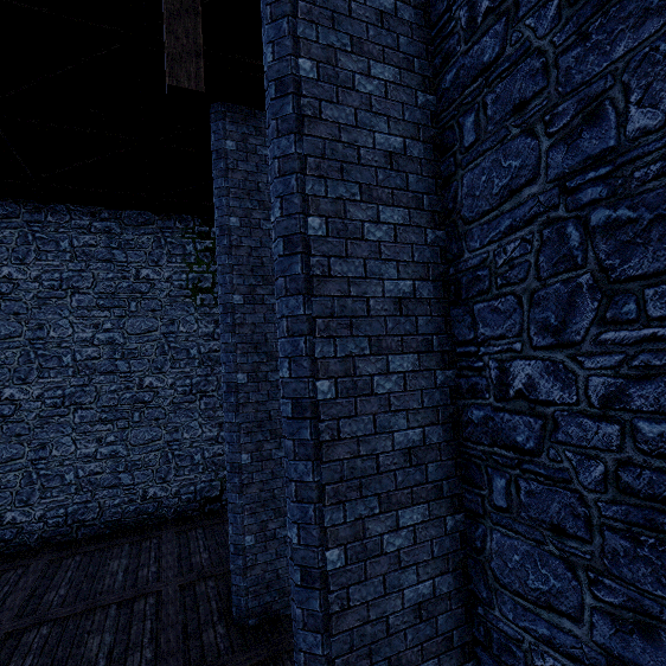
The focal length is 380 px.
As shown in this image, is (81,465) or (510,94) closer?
(510,94)

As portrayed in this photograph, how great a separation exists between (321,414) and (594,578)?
7.82 ft

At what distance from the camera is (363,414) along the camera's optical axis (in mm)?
3554

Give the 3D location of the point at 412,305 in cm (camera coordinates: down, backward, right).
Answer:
(-28, -389, 82)

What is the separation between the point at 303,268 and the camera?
137 inches

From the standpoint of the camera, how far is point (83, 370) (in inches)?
447

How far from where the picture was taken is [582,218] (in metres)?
2.79

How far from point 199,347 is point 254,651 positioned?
873 centimetres

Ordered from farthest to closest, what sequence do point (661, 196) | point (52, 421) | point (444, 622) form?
1. point (52, 421)
2. point (444, 622)
3. point (661, 196)

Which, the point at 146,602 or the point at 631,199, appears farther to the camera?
the point at 146,602

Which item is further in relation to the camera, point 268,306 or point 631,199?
point 268,306

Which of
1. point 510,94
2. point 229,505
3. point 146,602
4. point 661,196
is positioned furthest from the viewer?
point 146,602

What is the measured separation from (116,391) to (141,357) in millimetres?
1249

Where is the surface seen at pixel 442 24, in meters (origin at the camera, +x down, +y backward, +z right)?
(-3.29, -4.14, 1.17)

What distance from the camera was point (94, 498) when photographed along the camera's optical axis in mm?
11159

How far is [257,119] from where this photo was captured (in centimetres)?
772

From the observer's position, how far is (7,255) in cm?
1088

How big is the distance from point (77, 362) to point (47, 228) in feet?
13.3

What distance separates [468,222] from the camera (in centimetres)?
382

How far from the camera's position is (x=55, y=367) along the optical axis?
436 inches

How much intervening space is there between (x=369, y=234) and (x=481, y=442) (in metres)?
2.33

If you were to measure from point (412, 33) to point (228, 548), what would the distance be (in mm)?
11135

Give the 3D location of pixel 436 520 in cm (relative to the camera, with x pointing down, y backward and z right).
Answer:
(191, -378, 105)
